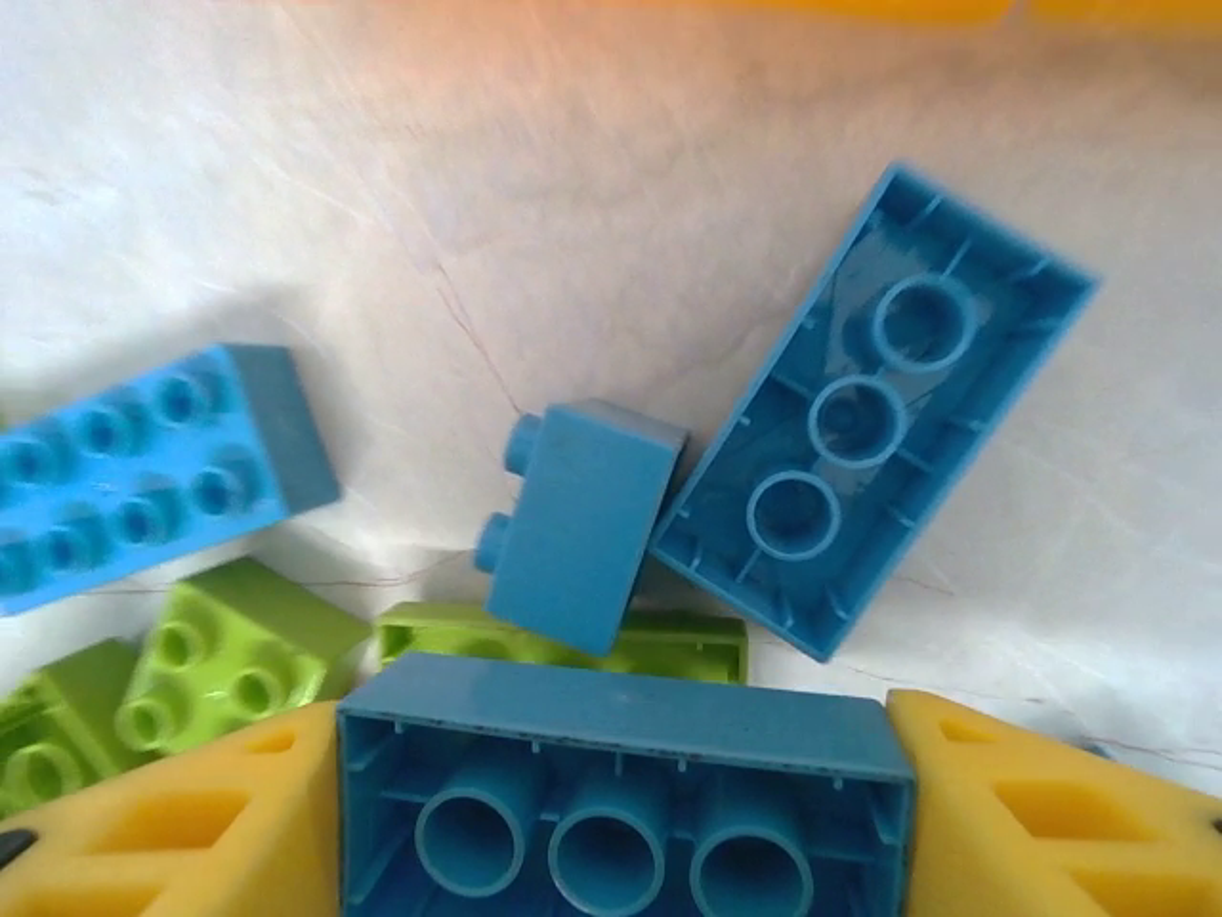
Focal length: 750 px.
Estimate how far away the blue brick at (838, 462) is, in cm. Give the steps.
Real size ~ 6.4 cm
Opposite edges: (742, 611), (996, 222)
Size in the image = sqrt((996 - 742)**2 + (611 - 222)**2) = 465 px
Distance = focal length * real size / size in the image = 750 * 6.4 / 465 = 10.3 cm
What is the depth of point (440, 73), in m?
0.131
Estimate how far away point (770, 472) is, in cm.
11.5
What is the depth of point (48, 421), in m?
0.131
